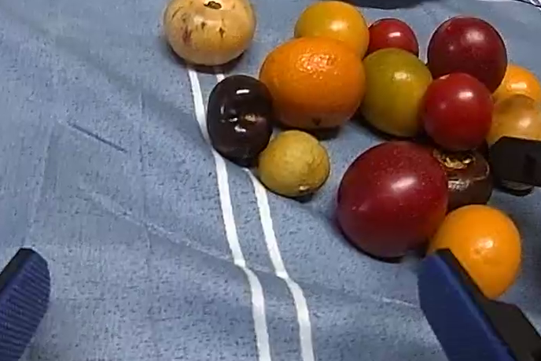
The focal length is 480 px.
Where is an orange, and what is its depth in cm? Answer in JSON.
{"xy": [312, 77], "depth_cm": 19.0}
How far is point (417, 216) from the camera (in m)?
0.15
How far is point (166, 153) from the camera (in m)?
0.19
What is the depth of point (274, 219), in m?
0.17
